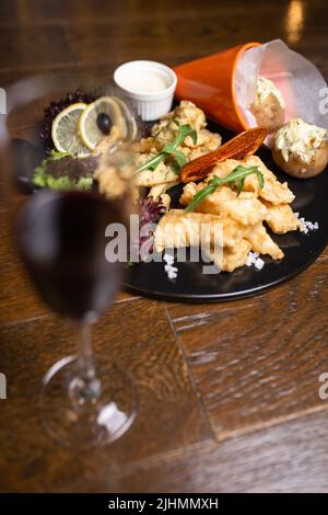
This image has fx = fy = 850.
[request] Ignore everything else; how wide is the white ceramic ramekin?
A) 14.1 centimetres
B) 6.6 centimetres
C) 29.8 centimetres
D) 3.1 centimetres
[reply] B)
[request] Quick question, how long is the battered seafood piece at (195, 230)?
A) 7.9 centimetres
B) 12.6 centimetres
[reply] A)
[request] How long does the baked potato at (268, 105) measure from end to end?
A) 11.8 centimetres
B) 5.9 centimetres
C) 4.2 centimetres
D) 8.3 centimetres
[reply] B)
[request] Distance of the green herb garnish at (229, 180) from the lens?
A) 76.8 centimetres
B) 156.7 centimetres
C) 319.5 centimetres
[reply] A)
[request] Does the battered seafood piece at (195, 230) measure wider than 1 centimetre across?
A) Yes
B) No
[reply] A)
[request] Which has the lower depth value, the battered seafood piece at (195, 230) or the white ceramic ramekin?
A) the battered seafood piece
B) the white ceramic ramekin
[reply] A)
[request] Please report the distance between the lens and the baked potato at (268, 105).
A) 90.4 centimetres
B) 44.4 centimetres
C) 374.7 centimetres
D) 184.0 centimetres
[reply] A)
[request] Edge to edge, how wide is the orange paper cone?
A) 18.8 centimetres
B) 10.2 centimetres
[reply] B)
